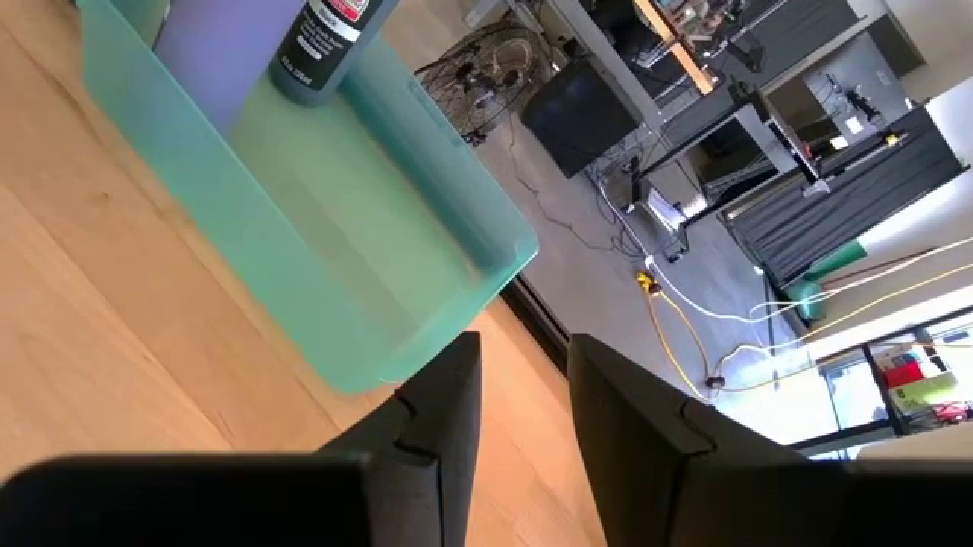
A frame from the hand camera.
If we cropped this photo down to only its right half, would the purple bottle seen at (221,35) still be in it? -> No.
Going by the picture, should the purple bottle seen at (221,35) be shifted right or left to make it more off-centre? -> Left.
